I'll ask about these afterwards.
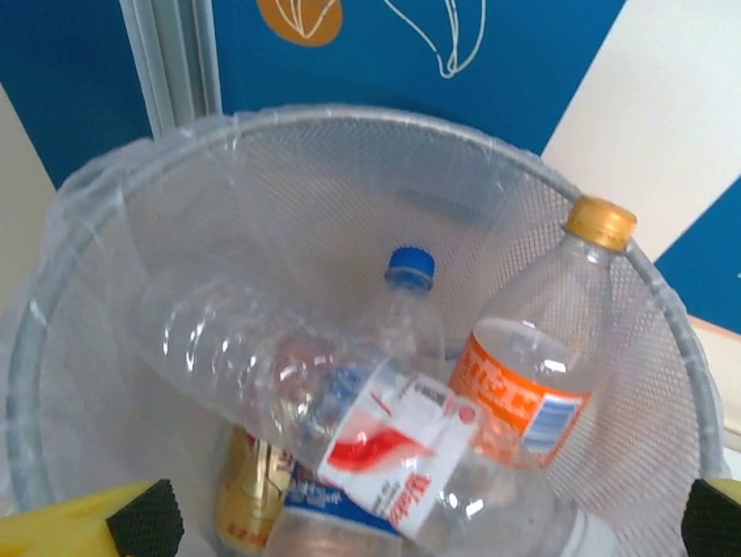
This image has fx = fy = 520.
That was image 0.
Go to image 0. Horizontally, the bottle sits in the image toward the right.
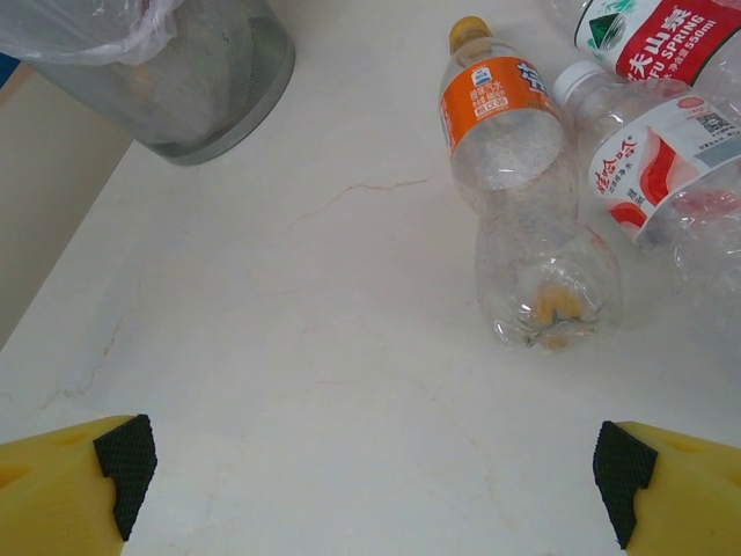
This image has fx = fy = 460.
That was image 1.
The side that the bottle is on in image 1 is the right.
